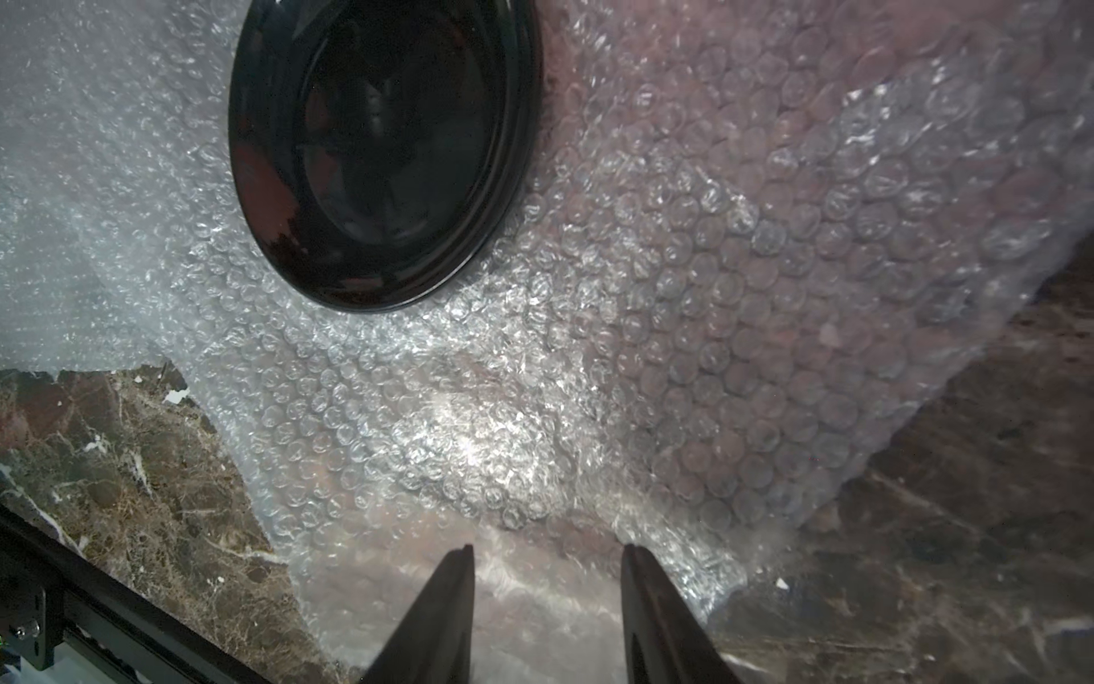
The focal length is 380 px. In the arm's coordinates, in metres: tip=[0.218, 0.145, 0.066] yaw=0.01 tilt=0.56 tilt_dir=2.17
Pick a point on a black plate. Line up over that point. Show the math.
Black plate: pixel (380, 149)
Where the gripper would land: (590, 492)
Offset right in the picture: about -0.086 m
Offset up in the picture: about 0.126 m
Picture right, in the arm's axes = (cos(yaw), sin(yaw)) = (cos(0.01), sin(0.01)) = (1.000, 0.010)
Picture up, in the arm's axes = (-sin(yaw), cos(yaw)) = (-0.010, 1.000)
Move = offset right * picture right + offset up * picture up = -0.086 * (1.000, 0.010) + 0.126 * (-0.010, 1.000) = (-0.087, 0.125) m
Goal = tip + move = (0.218, 0.145) + (-0.087, 0.125) = (0.131, 0.270) m
Distance to move = sqrt((-0.087)^2 + 0.125^2) = 0.152 m
Lined up before the move (within 0.02 m)? 0.152 >= 0.02, so no
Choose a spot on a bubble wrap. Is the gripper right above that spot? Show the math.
Bubble wrap: pixel (711, 296)
Where the gripper would land: (590, 492)
Offset right in the picture: about 0.041 m
Offset up in the picture: about 0.068 m
Picture right, in the arm's axes = (cos(yaw), sin(yaw)) = (cos(0.01), sin(0.01)) = (1.000, 0.010)
Picture up, in the arm's axes = (-sin(yaw), cos(yaw)) = (-0.010, 1.000)
Move = offset right * picture right + offset up * picture up = 0.041 * (1.000, 0.010) + 0.068 * (-0.010, 1.000) = (0.040, 0.068) m
Goal = tip + move = (0.218, 0.145) + (0.040, 0.068) = (0.258, 0.213) m
Distance to move = sqrt(0.040^2 + 0.068^2) = 0.079 m
Lined up (within 0.02 m)? 0.079 >= 0.02, so no
